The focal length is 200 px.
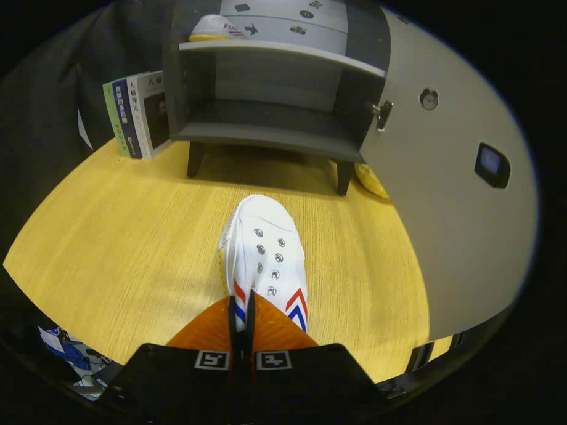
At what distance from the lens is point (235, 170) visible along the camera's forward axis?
0.417 meters

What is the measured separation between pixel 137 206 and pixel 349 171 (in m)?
0.418

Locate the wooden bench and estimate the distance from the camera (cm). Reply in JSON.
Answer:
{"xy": [123, 237], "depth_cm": 24.8}

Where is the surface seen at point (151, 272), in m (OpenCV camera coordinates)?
(-0.179, 0.096, 0.225)

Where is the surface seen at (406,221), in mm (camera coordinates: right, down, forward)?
(160, 11, 225)

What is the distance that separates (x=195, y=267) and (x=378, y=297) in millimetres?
288

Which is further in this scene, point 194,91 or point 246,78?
point 246,78

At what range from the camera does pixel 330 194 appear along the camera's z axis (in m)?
0.420

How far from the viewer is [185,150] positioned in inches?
17.52

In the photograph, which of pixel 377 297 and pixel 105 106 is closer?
pixel 377 297

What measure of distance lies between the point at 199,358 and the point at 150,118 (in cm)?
48.5

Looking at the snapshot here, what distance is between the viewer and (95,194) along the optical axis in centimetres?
29.3

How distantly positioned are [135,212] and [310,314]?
0.342 meters

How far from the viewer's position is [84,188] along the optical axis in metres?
0.298

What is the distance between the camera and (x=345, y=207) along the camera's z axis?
402 mm

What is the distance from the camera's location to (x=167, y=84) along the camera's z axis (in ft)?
0.660

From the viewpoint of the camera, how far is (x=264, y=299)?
13.3 centimetres

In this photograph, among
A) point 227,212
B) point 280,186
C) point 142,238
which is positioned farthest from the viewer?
point 280,186
